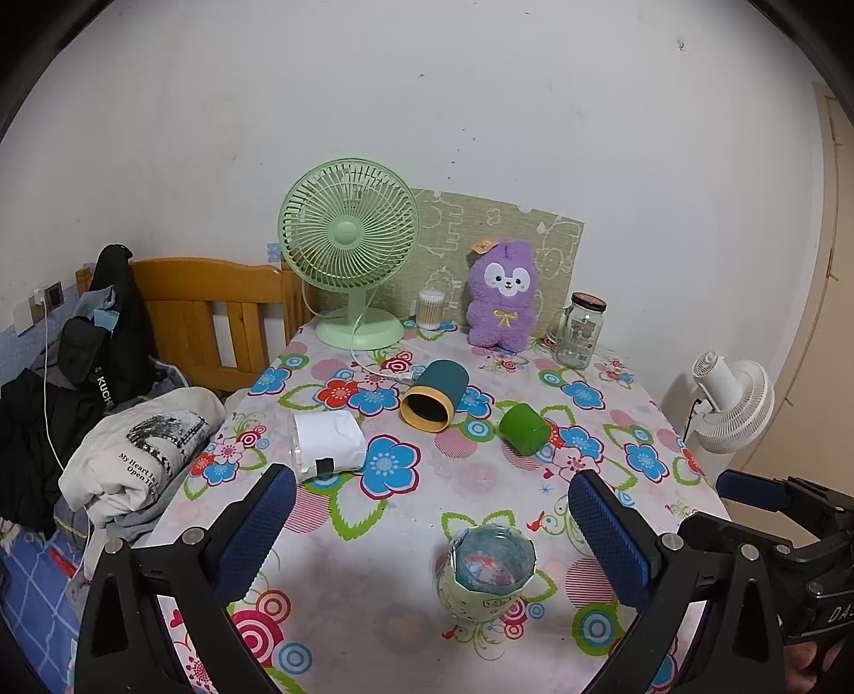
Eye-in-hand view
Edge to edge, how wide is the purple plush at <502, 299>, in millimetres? 129 millimetres wide.
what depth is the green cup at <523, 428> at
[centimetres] Maybe 37.6 centimetres.
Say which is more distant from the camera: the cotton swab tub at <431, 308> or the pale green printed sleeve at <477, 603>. Farther: the cotton swab tub
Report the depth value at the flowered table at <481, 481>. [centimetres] Its depth is about 35.2 centimetres.
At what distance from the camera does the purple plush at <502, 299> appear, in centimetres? Close to 60.4 centimetres.
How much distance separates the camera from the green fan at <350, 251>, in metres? The camera is 0.451 metres from the green fan at <350, 251>.
